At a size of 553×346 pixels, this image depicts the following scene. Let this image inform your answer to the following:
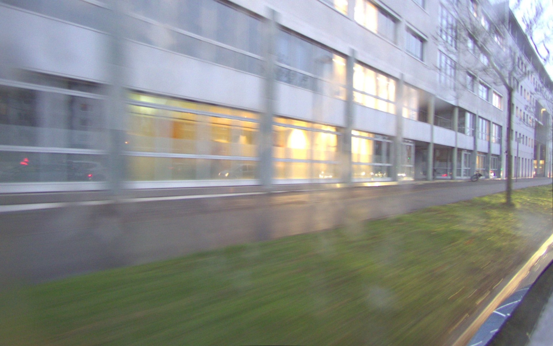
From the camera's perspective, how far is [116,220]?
571 centimetres

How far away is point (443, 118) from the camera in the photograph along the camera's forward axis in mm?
29771

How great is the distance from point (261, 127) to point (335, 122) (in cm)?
456

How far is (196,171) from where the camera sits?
31.7 ft

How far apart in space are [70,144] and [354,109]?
12.2 meters

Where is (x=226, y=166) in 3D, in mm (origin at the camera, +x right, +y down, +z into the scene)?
(-1687, -106, 10463)

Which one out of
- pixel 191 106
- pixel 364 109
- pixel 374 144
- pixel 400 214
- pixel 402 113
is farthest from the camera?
pixel 402 113

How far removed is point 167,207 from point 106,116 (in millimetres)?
2973

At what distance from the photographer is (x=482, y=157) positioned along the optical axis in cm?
3056

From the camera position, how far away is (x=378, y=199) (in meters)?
9.92

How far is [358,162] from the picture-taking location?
15.7 metres

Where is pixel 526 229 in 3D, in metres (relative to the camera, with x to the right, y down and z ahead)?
(5.99, 1.35, 6.77)

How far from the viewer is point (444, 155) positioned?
3097 centimetres

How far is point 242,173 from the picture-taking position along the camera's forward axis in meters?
10.9

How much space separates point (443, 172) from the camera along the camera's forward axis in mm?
27313

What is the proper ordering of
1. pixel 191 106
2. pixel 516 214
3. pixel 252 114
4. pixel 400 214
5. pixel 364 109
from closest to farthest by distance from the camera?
pixel 400 214, pixel 516 214, pixel 191 106, pixel 252 114, pixel 364 109

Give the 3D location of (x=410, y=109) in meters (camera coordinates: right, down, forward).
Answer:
(9.17, -3.89, 19.08)

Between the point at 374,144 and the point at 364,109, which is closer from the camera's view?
the point at 364,109

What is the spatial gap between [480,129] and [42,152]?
35.3 metres

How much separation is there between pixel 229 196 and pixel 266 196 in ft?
4.47

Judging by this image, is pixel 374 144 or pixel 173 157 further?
pixel 374 144

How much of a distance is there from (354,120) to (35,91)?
12660mm

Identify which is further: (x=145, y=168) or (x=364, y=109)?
(x=364, y=109)
